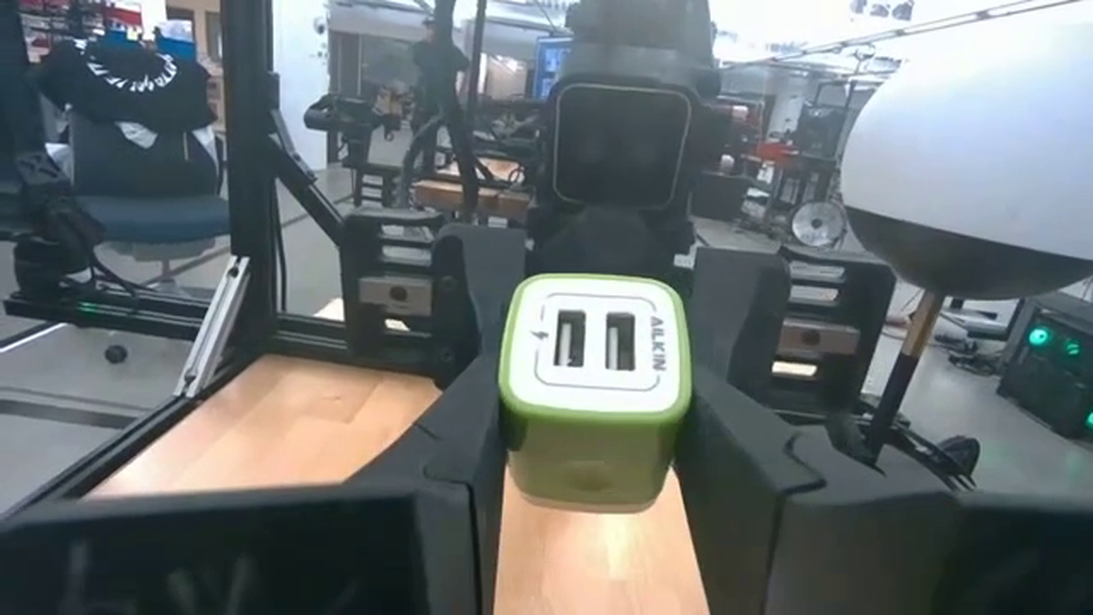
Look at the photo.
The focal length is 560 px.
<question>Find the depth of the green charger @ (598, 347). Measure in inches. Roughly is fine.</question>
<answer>Around 4 in.</answer>
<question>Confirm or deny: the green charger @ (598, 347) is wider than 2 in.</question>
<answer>No</answer>
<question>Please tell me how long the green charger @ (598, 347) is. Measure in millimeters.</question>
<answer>Roughly 47 mm at its longest.</answer>
